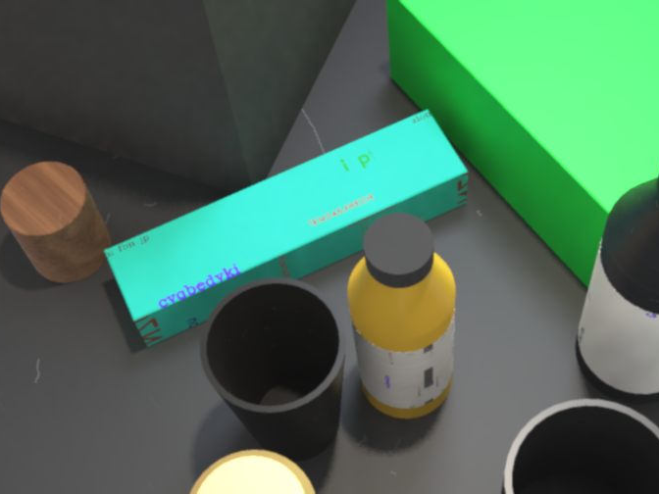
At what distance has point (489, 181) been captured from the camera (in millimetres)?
668

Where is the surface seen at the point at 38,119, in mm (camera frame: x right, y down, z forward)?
(-177, -78, 700)

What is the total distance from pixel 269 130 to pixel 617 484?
27.3cm

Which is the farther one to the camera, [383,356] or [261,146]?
[261,146]

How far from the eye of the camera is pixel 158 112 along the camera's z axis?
63.2cm

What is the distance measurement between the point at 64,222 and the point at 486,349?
0.776 feet

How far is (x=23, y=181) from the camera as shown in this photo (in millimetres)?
628

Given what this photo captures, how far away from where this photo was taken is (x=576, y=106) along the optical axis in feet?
1.936

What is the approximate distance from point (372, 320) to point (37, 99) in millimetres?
278

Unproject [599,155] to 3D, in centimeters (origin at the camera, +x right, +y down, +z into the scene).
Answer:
(13.5, -4.6, 57.5)

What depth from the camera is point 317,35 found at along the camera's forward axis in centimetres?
69.1

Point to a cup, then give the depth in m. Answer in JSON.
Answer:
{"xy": [278, 364], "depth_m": 0.599}

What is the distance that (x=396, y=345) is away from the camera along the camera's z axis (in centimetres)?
52.2

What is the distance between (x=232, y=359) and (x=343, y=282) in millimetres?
106

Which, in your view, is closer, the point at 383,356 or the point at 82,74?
the point at 383,356

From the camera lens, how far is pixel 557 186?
592mm

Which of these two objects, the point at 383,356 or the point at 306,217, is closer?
the point at 383,356

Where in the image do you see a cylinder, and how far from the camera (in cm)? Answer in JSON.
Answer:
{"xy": [55, 222], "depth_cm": 61.4}

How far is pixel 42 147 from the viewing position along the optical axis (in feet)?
2.321
